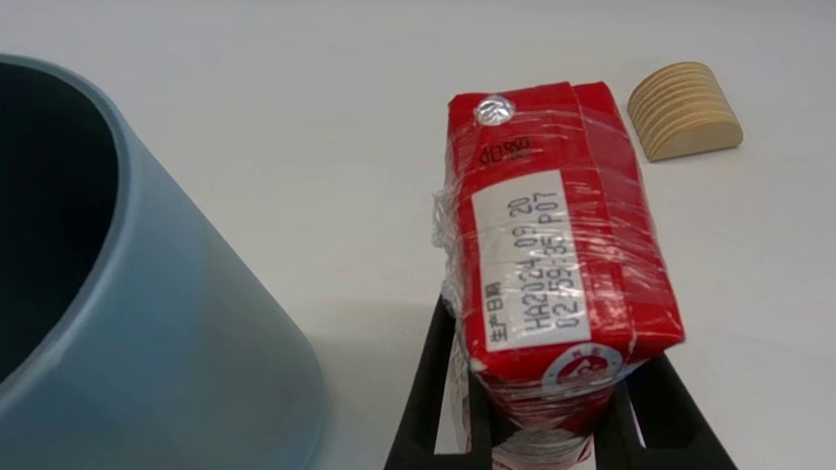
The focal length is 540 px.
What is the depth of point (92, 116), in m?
0.089
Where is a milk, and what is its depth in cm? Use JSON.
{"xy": [558, 251], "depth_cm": 7.3}
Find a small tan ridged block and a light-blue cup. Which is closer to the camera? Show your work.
Small tan ridged block: at (686, 113), depth ~ 20.1 cm
Light-blue cup: at (120, 334), depth ~ 7.3 cm
Depths: 7.3 < 20.1
Closer to the camera: light-blue cup
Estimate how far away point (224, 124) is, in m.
0.224
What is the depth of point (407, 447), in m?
0.076
